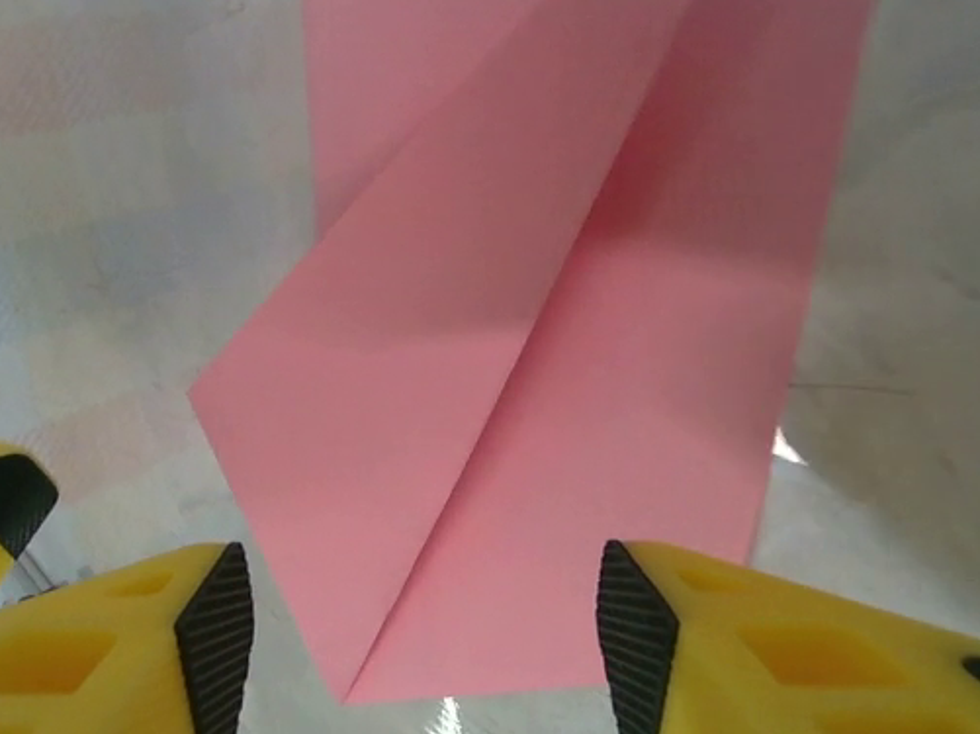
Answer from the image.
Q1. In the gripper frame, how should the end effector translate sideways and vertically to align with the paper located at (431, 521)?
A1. Go 0.1 inches to the right and 1.3 inches down.

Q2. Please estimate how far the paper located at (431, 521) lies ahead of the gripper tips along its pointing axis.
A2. The paper located at (431, 521) is 1.8 inches ahead.

